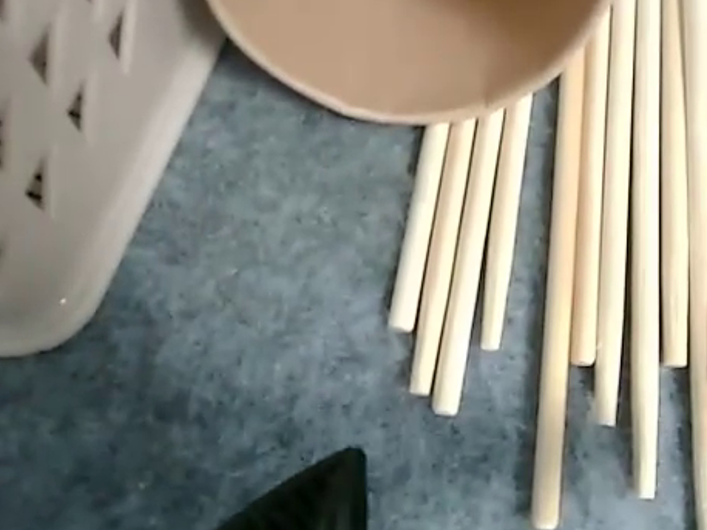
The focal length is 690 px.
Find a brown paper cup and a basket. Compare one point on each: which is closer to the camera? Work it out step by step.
Brown paper cup: at (389, 44), depth ≈ 16.1 cm
Basket: at (50, 81), depth ≈ 11.1 cm
Comparison: 11.1 < 16.1
Answer: basket
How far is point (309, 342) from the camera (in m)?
0.148
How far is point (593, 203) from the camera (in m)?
0.155
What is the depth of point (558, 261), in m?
0.152
